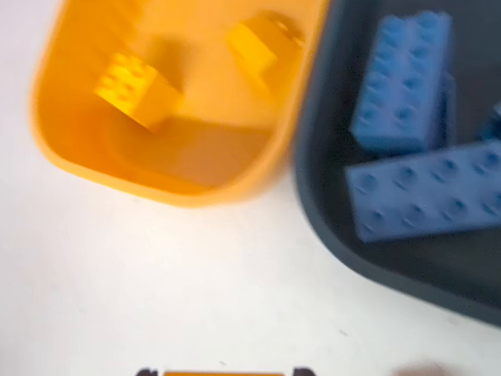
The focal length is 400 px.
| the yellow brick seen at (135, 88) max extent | 5 cm. |
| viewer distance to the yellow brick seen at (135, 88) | 25 cm. |
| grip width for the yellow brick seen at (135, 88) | 3 cm. |
